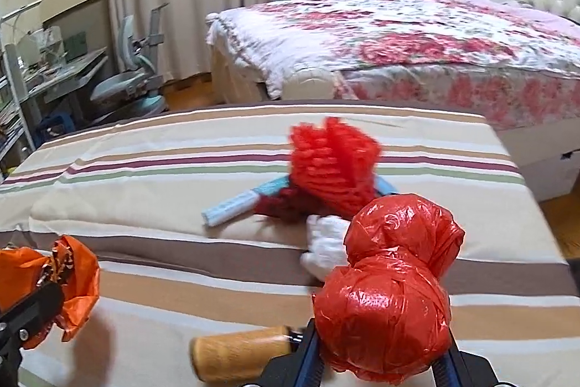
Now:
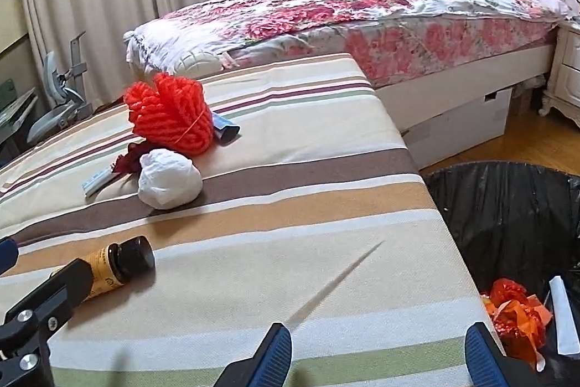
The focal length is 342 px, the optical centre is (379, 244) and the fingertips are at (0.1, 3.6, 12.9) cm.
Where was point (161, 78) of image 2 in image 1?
[339, 128]
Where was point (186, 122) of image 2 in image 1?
[355, 182]
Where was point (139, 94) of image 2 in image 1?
[312, 141]
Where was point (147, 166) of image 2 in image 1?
[327, 238]
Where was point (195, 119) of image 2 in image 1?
[364, 181]
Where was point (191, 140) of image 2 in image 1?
[354, 202]
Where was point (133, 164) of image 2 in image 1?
[281, 211]
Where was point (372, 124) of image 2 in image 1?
[536, 229]
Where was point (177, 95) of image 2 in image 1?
[356, 154]
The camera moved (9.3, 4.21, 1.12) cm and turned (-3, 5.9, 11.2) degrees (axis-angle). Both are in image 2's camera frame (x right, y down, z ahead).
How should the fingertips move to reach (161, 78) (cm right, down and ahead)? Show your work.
Same point in image 1: (339, 128)
Lens distortion: too large to triangulate
Depth by eye ≈ 18.9 cm
Right of the camera ≈ -15.8 cm
Down from the camera ≈ -12.0 cm
Offset = (right, down, depth) - fingertips = (-15.8, -12.0, 18.9) - (0.1, 3.6, 12.9) = (-15.9, -15.6, 6.0) cm
Would the fingertips close on that exact spot? no
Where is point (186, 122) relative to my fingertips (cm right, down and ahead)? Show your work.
Same point in image 1: (355, 182)
Lens distortion: too large to triangulate
Depth by eye ≈ 20.9 cm
Right of the camera ≈ -14.0 cm
Down from the camera ≈ -8.9 cm
Offset = (right, down, depth) - fingertips = (-14.0, -8.9, 20.9) - (0.1, 3.6, 12.9) = (-14.1, -12.5, 8.0) cm
Would the fingertips close on that exact spot? no
